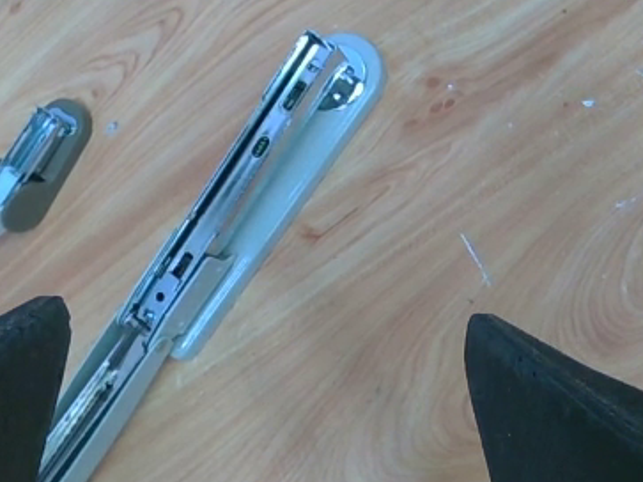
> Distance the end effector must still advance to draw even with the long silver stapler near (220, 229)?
0.095 m
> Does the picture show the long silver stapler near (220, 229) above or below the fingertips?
above
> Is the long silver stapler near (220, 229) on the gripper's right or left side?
left
